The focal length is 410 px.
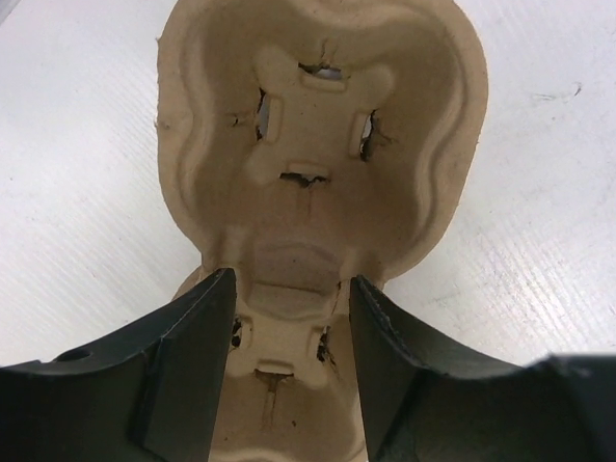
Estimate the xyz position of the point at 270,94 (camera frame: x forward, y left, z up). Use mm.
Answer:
(168, 15, 56)

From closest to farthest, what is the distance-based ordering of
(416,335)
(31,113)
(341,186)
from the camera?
(416,335) < (341,186) < (31,113)

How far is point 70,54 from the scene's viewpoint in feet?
0.623

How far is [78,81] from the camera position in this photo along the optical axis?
19.4 centimetres

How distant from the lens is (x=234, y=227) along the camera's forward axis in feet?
0.523

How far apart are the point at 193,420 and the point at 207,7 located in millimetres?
119

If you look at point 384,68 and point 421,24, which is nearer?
point 421,24

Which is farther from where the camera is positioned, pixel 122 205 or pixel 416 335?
pixel 122 205

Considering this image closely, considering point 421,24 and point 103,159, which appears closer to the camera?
point 421,24

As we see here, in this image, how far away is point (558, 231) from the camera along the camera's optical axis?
215 millimetres

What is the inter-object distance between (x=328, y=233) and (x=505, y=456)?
0.125 metres

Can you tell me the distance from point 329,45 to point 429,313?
0.518ft

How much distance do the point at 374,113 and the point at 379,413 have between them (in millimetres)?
122

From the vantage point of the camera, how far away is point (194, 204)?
15.0cm

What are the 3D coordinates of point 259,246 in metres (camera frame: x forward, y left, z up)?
(0.159, 0.019, -0.006)

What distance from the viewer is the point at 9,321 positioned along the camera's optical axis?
0.246m

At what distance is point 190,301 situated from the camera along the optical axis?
11.0 centimetres

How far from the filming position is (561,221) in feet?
0.699

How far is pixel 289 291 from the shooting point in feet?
0.536

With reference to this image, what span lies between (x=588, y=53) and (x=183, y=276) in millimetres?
229

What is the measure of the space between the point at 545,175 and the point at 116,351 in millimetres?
208

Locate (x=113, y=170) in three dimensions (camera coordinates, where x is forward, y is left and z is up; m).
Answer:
(0.210, 0.101, 0.031)

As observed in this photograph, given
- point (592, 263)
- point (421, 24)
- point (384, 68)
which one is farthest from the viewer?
point (592, 263)
